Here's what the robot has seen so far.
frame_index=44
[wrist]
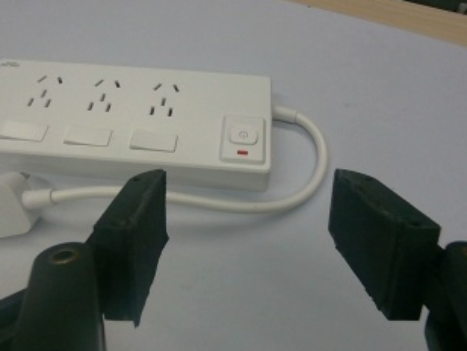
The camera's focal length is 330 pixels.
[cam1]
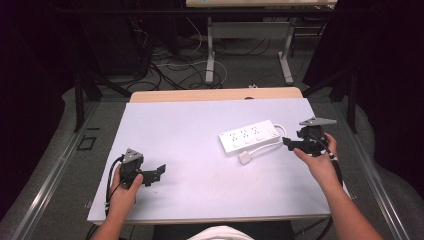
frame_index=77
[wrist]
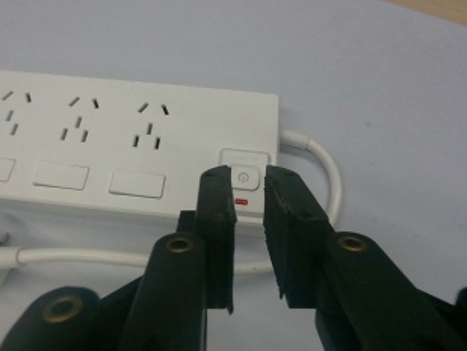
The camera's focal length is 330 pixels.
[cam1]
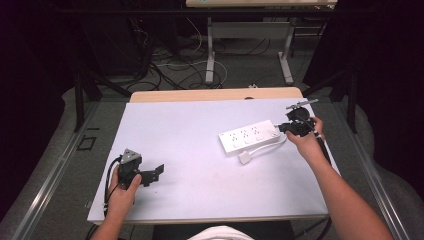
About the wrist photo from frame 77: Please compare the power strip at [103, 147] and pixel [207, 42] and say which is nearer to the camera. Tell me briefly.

The closer one is the power strip at [103, 147].

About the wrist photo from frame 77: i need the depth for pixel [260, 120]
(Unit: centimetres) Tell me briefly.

Estimated at 20.0 cm.

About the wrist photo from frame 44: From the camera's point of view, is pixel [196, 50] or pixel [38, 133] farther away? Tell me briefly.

Pixel [196, 50] sits farther back.

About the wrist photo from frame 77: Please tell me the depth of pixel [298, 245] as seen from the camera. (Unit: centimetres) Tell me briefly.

Roughly 7.7 cm.

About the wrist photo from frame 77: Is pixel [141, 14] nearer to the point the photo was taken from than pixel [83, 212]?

No.

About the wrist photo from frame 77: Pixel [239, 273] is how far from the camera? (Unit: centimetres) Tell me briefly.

That's 17.4 cm.

